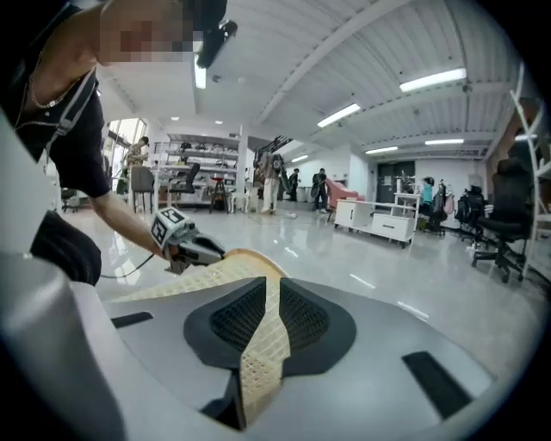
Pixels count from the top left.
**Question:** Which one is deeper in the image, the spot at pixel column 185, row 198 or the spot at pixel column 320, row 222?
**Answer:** spot at pixel column 185, row 198

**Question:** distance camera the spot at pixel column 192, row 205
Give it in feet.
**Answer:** 10.2

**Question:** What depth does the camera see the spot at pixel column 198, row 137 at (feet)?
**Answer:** 9.1

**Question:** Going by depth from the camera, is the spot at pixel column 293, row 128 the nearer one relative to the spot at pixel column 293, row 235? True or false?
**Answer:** false

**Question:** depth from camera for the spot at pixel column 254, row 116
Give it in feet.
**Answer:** 11.6

